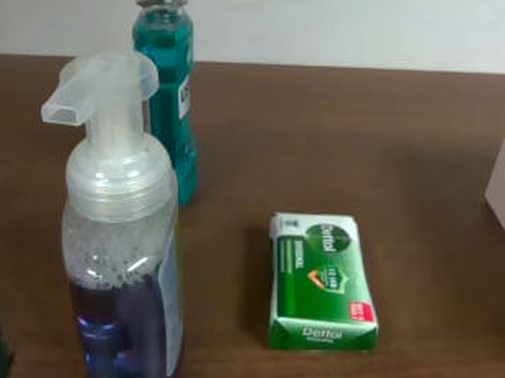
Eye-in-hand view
Planning a pinch grasp on the green Dettol soap: how wide is it? Roughly is fine.
roughly 5 cm
Which lies at the greater depth: the green Dettol soap or the bottle at pixel x=122, y=208?
the green Dettol soap
So how far is the bottle at pixel x=122, y=208 from the green Dettol soap at pixel x=324, y=316? Roughly is fine.
roughly 13 cm
